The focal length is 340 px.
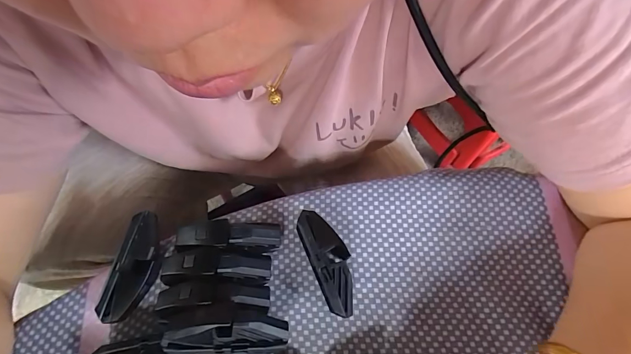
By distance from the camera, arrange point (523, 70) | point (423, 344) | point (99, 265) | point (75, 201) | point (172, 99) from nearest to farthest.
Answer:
point (523, 70)
point (423, 344)
point (172, 99)
point (75, 201)
point (99, 265)

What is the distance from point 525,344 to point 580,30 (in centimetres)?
18.6

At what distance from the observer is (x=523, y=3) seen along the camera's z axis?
16.3 cm

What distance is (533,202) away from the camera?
255mm

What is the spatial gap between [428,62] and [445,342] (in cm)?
17.8

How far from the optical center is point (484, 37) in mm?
180

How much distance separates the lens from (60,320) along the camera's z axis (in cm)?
22.9

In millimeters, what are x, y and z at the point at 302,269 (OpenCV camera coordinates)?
(-9, 65, 241)

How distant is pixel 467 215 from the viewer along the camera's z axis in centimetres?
25.4

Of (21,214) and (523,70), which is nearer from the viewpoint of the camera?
(523,70)

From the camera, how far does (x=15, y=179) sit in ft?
0.725

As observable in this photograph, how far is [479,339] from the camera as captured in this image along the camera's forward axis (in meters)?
0.226

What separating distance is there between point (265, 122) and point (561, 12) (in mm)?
212

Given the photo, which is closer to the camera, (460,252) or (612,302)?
(612,302)

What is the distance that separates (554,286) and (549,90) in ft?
0.443

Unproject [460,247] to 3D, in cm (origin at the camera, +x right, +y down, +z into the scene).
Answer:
(10.2, 4.9, 24.6)

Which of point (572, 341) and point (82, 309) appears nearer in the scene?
point (572, 341)

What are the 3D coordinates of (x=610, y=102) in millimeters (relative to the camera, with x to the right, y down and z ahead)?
(151, -38, 179)

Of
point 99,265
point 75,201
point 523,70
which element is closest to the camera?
point 523,70

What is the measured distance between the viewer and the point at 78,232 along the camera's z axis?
0.316 metres

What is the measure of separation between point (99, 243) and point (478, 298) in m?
0.339

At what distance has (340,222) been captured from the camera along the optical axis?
9.92 inches

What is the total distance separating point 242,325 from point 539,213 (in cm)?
21.9
